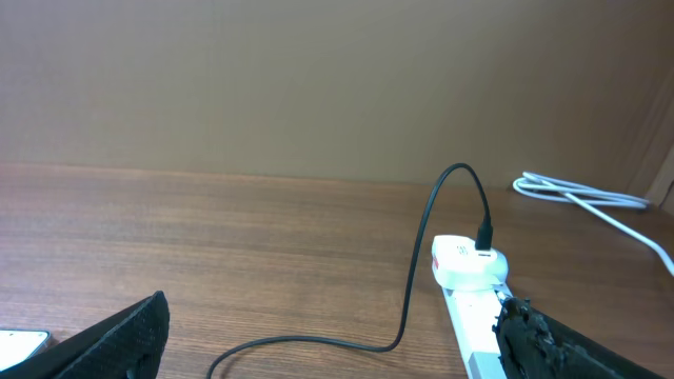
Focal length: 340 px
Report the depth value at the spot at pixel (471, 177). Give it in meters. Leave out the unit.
0.64
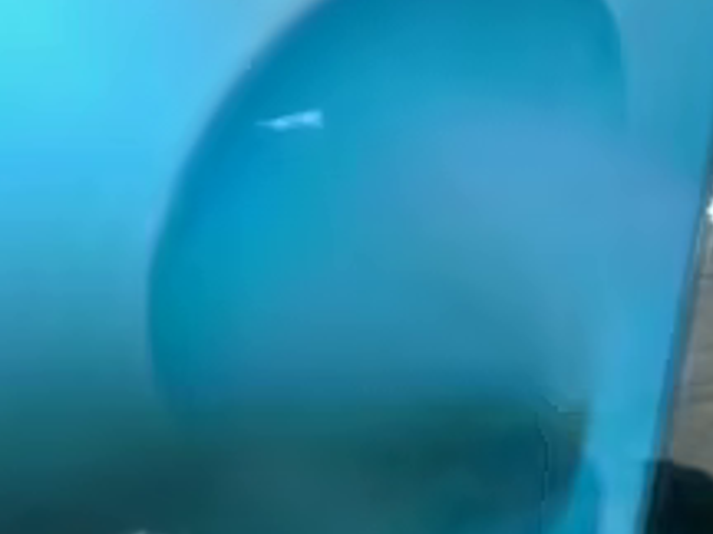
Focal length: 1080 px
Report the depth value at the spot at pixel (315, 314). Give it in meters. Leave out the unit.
0.08
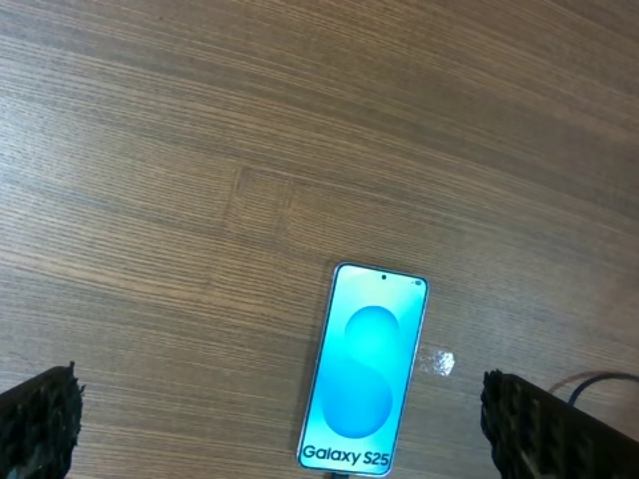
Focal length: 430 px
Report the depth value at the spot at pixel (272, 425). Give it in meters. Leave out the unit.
0.30
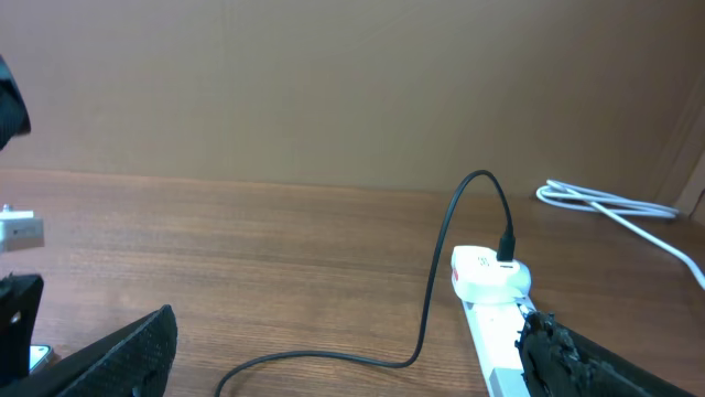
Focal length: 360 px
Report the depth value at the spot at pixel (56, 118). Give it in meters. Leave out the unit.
0.62
